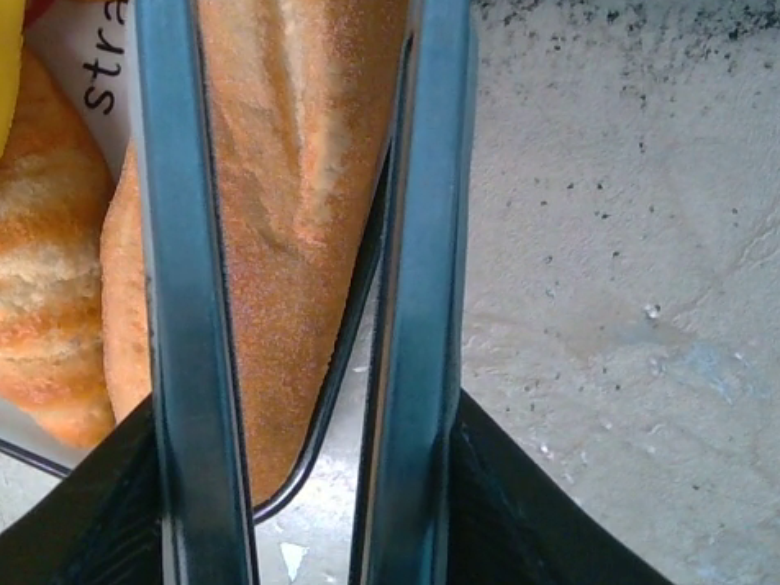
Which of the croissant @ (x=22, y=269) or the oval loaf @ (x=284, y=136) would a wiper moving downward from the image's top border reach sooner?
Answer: the oval loaf
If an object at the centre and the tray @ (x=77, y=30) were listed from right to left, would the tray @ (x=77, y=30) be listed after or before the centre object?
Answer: after
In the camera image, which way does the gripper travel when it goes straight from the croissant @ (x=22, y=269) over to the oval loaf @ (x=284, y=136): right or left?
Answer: right
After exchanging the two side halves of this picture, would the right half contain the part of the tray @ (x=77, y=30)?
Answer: yes
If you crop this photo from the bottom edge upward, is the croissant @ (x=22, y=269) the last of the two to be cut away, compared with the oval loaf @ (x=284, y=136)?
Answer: no
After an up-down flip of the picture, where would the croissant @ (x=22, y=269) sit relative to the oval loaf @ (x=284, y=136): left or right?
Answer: left
